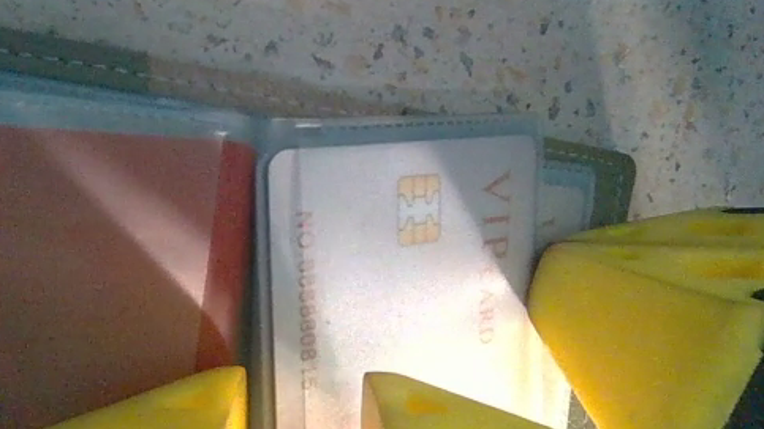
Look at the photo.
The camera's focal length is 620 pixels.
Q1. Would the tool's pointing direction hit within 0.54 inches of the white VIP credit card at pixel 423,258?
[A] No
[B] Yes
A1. A

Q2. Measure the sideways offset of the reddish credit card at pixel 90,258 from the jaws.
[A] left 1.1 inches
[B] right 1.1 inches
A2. A

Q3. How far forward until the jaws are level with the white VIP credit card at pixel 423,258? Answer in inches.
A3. 0.7 inches

